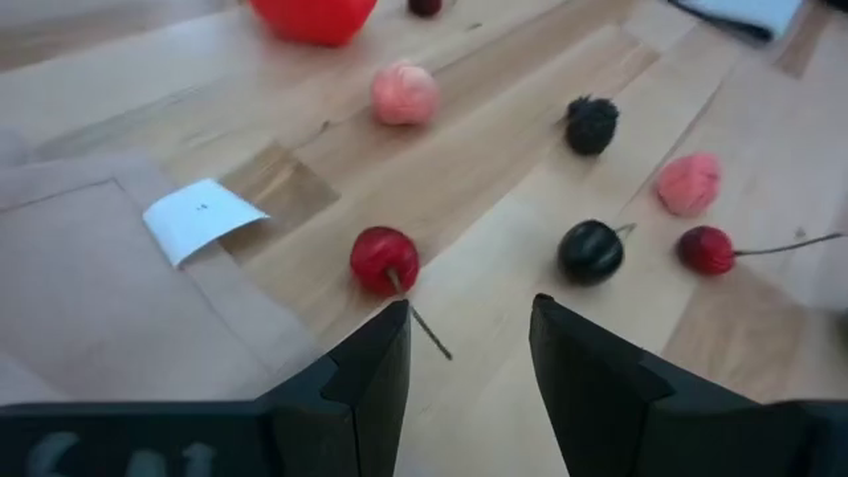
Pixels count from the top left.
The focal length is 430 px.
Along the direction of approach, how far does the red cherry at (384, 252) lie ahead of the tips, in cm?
3.9 centimeters
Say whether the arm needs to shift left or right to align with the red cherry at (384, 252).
Left
